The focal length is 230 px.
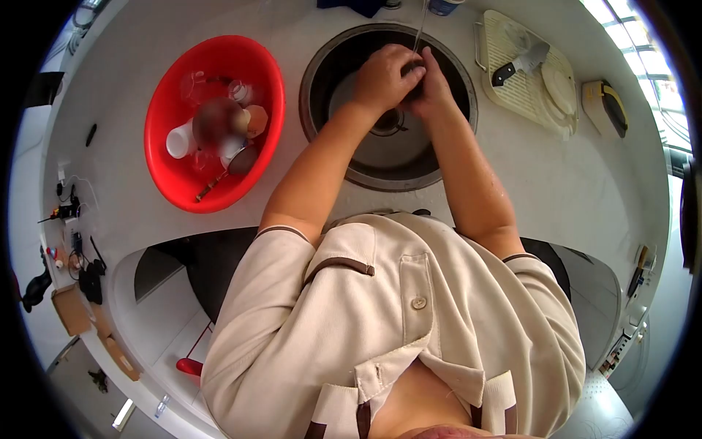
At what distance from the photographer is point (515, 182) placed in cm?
42.4

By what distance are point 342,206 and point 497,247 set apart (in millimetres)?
287

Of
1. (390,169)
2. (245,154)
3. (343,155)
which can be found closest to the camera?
(343,155)

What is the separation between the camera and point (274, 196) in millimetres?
289

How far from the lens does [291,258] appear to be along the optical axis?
8.76 inches

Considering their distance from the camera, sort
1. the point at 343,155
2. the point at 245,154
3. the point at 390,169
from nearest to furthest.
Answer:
the point at 343,155 → the point at 245,154 → the point at 390,169

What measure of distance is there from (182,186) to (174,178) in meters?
0.029

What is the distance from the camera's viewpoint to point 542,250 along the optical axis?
1753 millimetres

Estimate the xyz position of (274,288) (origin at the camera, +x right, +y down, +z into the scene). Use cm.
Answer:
(-7.3, 6.4, 18.8)

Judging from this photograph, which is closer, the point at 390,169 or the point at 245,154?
the point at 245,154

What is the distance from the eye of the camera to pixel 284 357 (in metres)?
0.134

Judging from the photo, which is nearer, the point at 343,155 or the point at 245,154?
the point at 343,155

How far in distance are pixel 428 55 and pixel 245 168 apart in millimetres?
363

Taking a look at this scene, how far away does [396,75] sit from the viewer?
0.265 meters

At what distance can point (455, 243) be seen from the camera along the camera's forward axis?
230 millimetres

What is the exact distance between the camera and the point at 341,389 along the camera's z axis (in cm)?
11.1

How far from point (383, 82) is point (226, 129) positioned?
0.860 feet

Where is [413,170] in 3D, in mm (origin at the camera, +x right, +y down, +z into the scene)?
(145, -116, 538)

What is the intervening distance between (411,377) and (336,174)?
256 millimetres

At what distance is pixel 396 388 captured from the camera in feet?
0.436

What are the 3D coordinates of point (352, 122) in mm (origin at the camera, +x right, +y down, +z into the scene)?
(-3, -126, 282)

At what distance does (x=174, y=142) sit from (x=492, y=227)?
0.559m
